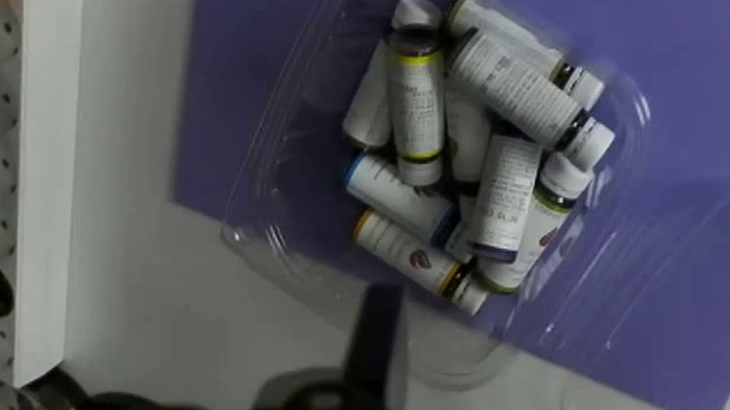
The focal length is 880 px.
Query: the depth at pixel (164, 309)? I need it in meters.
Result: Depth: 0.576 meters.
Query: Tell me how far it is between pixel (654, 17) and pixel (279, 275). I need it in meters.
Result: About 0.260 meters, straight-line.
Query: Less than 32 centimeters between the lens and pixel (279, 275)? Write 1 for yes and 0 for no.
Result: 0
